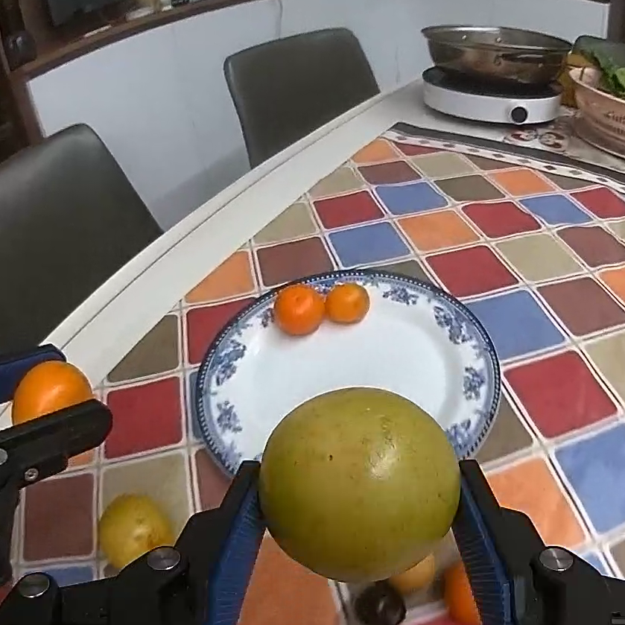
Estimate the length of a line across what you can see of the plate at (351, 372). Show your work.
Actual size ≈ 22.5 cm
Edge pixels: (190, 379), (497, 355)
Size in pixels = √((497 − 190)² + (379 − 355)²) = 308 px
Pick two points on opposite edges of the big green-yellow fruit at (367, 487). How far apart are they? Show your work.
Actual size ≈ 4.5 cm
Edge pixels: (262, 452), (454, 517)
Size in pixels = √((454 − 262)² + (517 − 452)²) = 203 px
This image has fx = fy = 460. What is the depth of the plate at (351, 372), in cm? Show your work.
Depth = focal length × actual size / size in pixels = 460 × 22.5 / 308 = 33.6 cm
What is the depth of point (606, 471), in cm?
26.2
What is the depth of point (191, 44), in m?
0.885
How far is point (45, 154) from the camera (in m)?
0.629
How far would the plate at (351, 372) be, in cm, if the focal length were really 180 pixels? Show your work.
Depth = focal length × actual size / size in pixels = 180 × 22.5 / 308 = 13.1 cm
